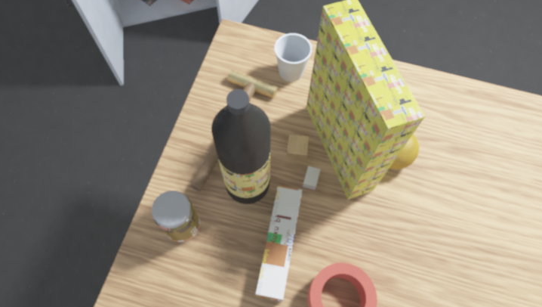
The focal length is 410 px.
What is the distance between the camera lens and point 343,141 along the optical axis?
72.9cm

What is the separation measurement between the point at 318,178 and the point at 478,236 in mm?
325

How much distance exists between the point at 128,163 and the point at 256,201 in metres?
1.065

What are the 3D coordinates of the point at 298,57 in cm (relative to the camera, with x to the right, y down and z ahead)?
(6.2, -21.5, 92.2)

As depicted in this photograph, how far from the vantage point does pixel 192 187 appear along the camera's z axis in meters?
0.808

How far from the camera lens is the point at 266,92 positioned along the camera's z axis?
0.886m

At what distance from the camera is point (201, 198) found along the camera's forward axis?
80.5cm

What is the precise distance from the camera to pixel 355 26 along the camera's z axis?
2.004 feet

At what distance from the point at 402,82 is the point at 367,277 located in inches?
13.29

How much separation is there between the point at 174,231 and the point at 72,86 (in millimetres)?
1439

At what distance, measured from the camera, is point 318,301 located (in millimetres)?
682

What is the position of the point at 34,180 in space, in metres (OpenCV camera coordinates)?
(-0.953, 0.108, 1.670)

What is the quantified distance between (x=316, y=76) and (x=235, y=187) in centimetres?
25.2

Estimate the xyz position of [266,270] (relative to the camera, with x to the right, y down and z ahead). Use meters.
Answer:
(-0.007, 0.202, 0.711)

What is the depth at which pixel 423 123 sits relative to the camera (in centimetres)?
88.1

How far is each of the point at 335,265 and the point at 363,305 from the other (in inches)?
3.21

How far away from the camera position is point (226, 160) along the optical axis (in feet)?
2.052

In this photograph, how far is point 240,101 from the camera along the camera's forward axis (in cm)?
53.6
